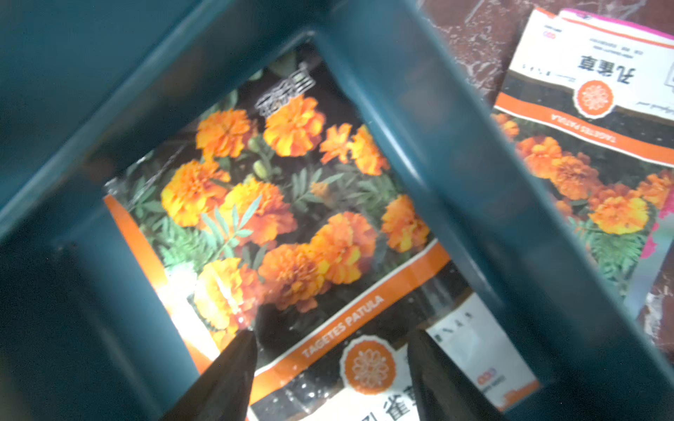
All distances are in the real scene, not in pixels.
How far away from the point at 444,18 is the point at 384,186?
165mm

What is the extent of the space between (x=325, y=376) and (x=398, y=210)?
74 mm

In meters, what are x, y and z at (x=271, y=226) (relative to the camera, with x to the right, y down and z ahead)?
(-0.027, 0.008, 0.106)

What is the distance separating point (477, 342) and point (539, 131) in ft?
0.466

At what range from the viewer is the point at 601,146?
0.156 meters

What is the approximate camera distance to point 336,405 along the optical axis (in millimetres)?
102

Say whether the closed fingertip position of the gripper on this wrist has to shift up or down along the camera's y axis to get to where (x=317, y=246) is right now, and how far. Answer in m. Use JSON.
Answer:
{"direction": "up", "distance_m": 0.034}

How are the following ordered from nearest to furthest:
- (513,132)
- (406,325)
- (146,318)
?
(406,325)
(146,318)
(513,132)

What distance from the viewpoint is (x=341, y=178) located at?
0.105 metres

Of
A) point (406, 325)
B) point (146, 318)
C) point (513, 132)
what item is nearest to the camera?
point (406, 325)

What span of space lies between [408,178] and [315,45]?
0.231 ft

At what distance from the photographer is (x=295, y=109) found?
108 mm

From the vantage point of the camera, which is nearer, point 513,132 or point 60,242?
point 60,242

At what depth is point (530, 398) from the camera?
100mm

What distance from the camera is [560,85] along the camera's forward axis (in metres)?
0.160

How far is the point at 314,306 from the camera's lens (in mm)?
103

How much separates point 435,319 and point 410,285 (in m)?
0.017

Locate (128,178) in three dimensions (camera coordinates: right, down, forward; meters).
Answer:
(-0.099, -0.013, 0.115)

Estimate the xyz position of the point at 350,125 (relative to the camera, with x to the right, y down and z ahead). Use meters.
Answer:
(0.009, -0.034, 0.106)

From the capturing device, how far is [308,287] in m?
0.104

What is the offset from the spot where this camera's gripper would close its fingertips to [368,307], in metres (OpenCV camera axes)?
(0.015, -0.010, 0.007)

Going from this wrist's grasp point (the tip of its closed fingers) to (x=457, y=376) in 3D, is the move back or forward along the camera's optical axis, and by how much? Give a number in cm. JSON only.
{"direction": "back", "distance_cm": 2.5}

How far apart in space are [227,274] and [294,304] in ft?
0.107

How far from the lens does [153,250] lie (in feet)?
0.367

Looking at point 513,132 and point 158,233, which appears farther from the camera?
point 513,132

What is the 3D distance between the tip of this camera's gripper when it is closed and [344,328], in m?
0.009
